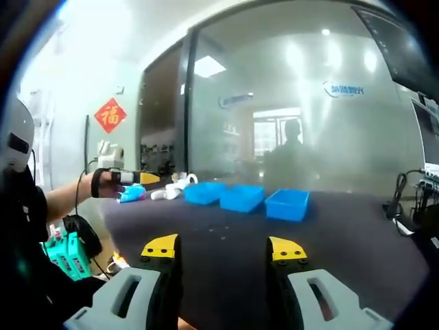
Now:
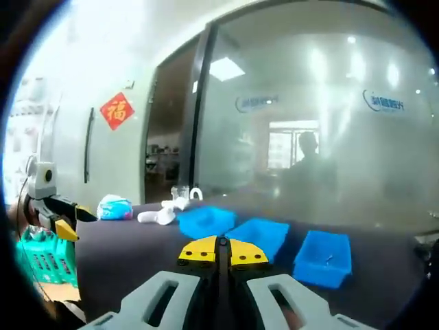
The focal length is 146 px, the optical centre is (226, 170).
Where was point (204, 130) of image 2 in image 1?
[193, 126]
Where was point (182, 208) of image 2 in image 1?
[182, 188]
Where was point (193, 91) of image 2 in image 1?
[182, 92]
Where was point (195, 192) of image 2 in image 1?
[191, 177]
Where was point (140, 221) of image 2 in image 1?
[153, 198]
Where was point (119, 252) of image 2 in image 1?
[143, 217]
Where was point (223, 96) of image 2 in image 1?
[208, 96]
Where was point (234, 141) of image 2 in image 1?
[222, 133]
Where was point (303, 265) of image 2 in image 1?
[272, 205]
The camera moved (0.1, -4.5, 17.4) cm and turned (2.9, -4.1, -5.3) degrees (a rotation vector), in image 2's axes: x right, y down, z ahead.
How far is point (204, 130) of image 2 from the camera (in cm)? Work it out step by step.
In image 1: (193, 126)
Lens distortion: small
Corrected for the turn = (193, 126) rotated by (-2.9, 4.1, 5.3) degrees = (208, 132)
Shift in x = 208 - 204 = 4 px, too small to triangulate
Depth: about 86.7 cm
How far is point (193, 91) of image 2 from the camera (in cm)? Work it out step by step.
In image 1: (182, 92)
Lens distortion: too large to triangulate
Depth: about 85.9 cm
